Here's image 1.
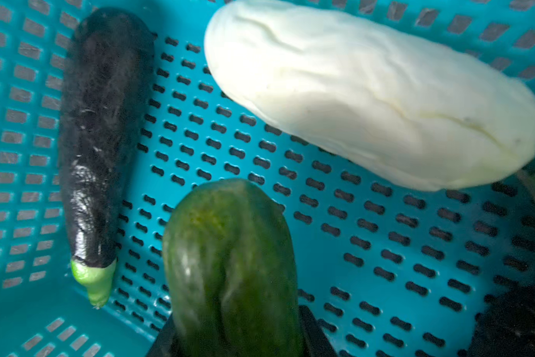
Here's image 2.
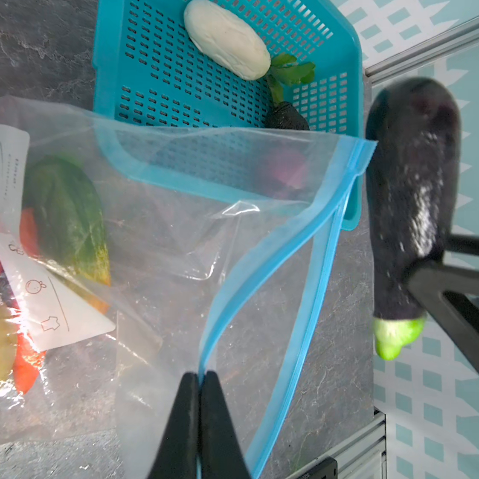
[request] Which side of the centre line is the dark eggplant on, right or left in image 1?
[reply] Left.
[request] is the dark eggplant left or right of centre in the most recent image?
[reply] Right.
